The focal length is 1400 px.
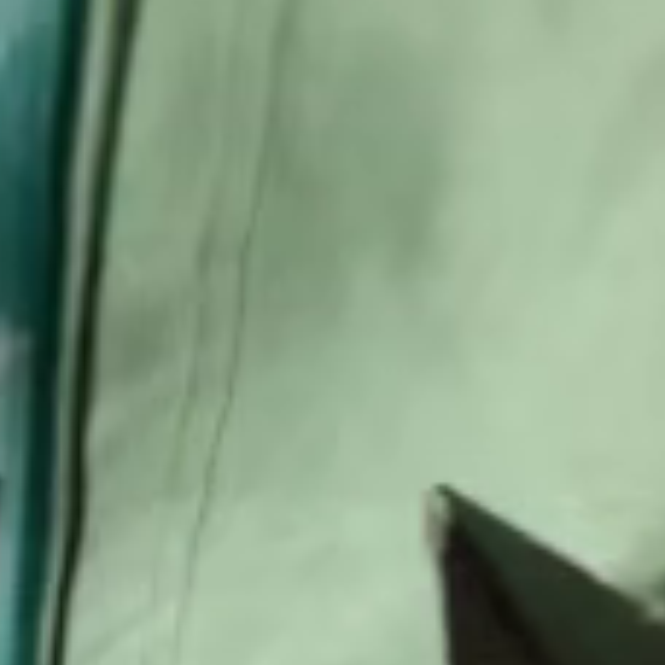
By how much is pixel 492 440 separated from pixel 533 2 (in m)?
0.07

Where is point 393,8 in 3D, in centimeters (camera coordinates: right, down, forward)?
(0.7, -3.9, 17.0)

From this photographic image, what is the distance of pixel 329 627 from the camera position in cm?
22.0

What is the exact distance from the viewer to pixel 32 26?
0.15 meters

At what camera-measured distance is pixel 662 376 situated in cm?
23.9

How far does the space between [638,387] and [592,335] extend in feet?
0.06

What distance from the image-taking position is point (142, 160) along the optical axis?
0.16m

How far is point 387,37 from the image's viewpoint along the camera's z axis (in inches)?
6.75

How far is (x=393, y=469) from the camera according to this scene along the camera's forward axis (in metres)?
0.21

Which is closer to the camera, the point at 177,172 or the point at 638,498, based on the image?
the point at 177,172

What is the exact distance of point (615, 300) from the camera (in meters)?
0.22

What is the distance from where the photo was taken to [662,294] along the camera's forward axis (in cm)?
22.8

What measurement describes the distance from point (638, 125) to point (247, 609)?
91mm

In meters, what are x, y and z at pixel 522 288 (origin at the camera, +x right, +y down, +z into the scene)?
(0.028, -0.006, 0.209)

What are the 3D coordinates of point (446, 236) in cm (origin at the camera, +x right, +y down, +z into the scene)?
(1.5, -1.3, 19.4)

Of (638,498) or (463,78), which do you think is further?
(638,498)

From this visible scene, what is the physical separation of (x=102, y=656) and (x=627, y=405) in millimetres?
97

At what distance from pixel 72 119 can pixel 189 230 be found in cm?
2.2

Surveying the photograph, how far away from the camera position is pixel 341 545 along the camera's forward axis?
8.39 inches

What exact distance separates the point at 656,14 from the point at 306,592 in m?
0.10
